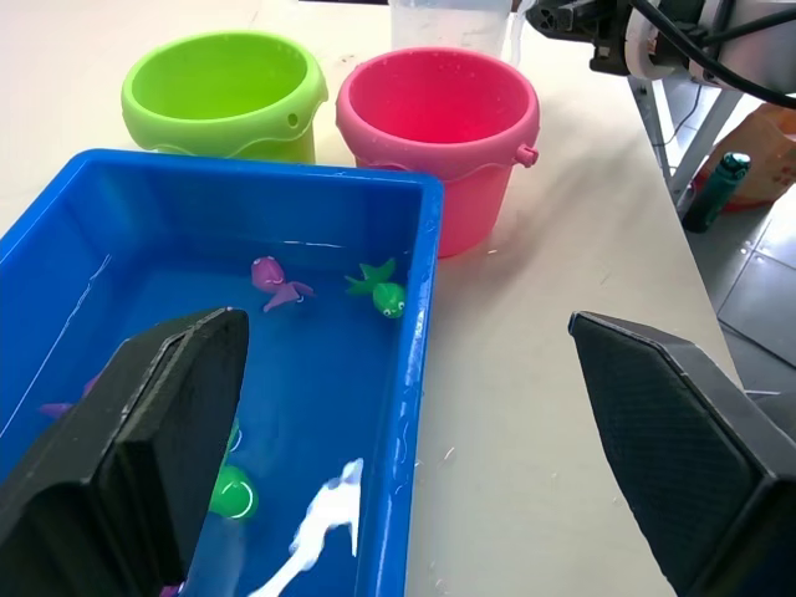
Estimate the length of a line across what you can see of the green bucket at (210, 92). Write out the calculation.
Physical size: about 11.0 cm
Edge pixels: (124, 86), (323, 100)
Size in pixels = sqrt((323 - 124)^2 + (100 - 86)^2) = 199 px
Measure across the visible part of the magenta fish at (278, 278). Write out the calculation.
Physical size: about 2.8 cm
Edge pixels: (270, 256), (288, 301)
Size in pixels = sqrt((288 - 270)^2 + (301 - 256)^2) = 48 px
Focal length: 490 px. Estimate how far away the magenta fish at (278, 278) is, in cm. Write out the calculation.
Distance = focal length * physical size / size in pixels = 490 * 2.8 / 48 = 28.6 cm
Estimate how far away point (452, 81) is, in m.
0.307
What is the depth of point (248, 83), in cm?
32.3
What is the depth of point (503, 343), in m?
0.268
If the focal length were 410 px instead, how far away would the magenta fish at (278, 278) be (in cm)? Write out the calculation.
Distance = focal length * physical size / size in pixels = 410 * 2.8 / 48 = 23.9 cm
